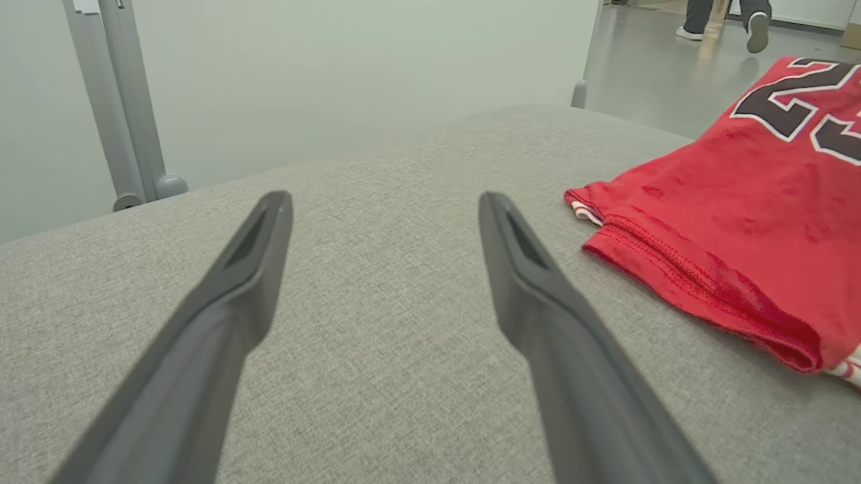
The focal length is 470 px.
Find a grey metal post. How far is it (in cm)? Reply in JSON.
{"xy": [94, 32], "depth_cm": 54.4}
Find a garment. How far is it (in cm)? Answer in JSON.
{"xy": [797, 225], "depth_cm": 25.9}
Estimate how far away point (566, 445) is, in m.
0.063
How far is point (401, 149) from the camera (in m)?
0.443
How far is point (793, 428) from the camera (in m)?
0.189
